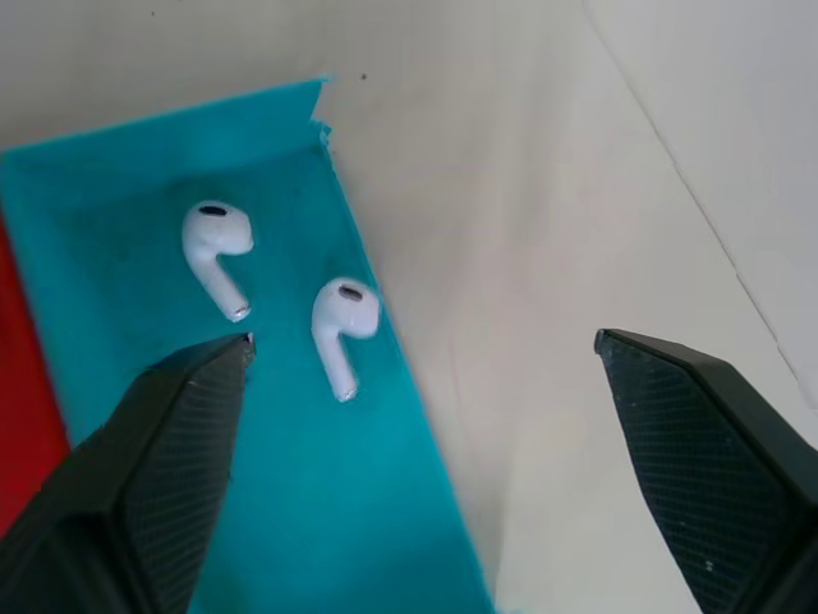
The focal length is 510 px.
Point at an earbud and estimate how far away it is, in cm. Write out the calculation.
Pixel: (217, 229)
Opposite edges: (217, 202), (217, 305)
Size in pixels = 305 - 202 = 103 px
Real size ≈ 3.8 cm
Distance from the camera = focal length × real size / size in pixels = 510 × 3.8 / 103 = 18.8 cm
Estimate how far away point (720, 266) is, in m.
0.237
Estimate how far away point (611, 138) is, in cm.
24.0
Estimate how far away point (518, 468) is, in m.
0.200
